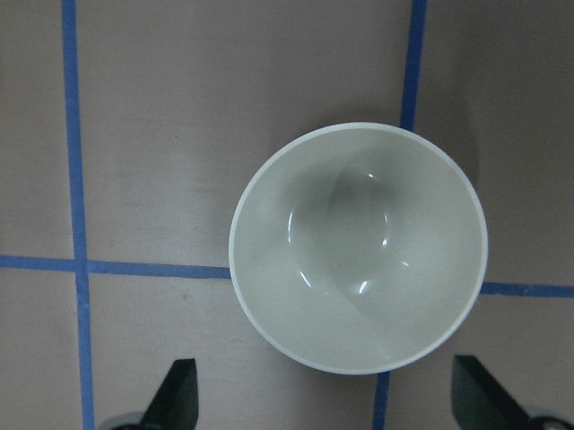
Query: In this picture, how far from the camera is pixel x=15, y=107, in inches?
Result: 11.4
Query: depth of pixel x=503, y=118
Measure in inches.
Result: 11.2
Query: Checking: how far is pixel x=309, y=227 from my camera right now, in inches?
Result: 12.2
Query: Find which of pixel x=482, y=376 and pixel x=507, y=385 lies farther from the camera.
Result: pixel x=507, y=385
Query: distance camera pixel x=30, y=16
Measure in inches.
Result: 10.8
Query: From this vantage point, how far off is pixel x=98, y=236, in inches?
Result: 12.3
